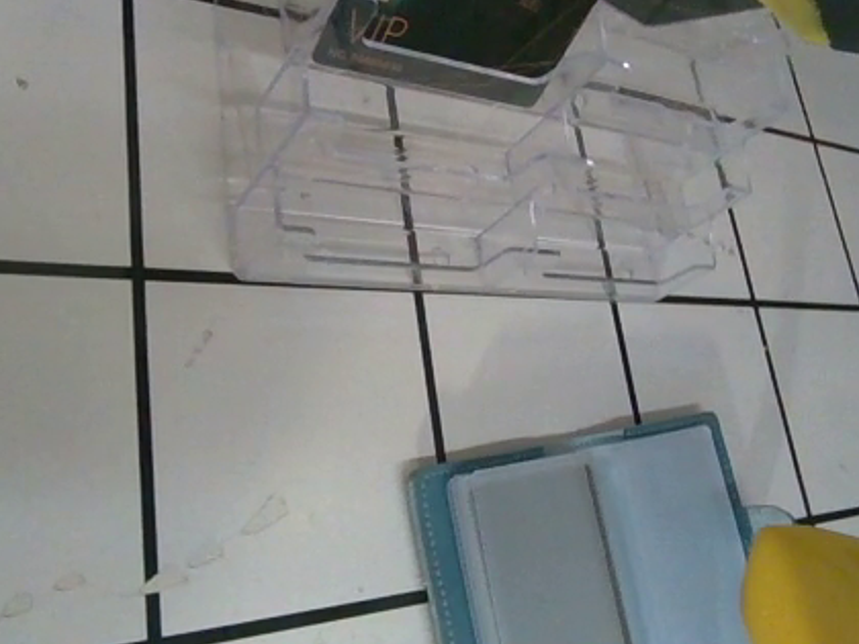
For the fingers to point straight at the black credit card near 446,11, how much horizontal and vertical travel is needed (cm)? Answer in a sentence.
To aim the arm at the black credit card near 446,11, jog it 3.0 centimetres right and 3.6 centimetres up.
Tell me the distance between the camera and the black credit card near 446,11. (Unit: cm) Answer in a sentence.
The camera sees the black credit card near 446,11 at a depth of 22.9 centimetres.
